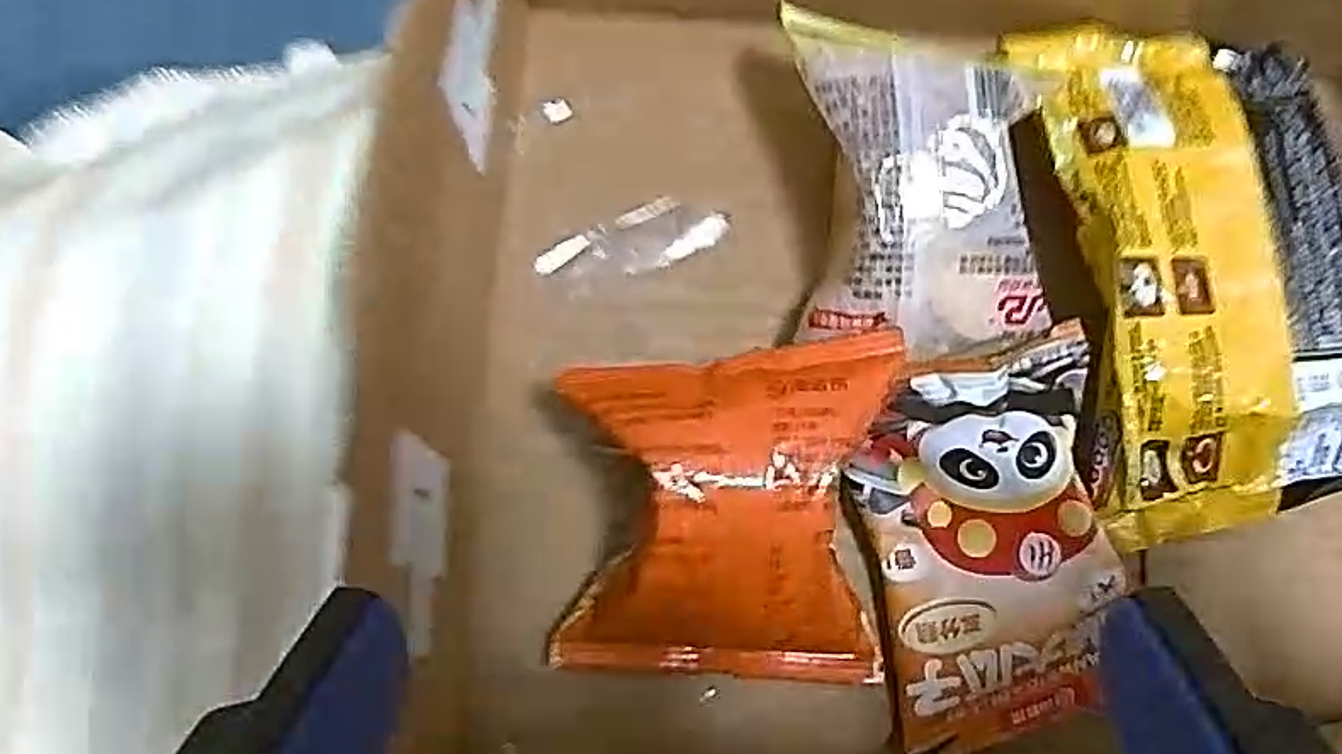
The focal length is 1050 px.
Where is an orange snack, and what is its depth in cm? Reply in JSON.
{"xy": [736, 579], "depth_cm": 23.4}
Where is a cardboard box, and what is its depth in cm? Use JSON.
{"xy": [593, 65], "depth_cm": 30.5}
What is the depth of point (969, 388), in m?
0.256
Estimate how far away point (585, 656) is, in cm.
24.4
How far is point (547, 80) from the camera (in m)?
0.301
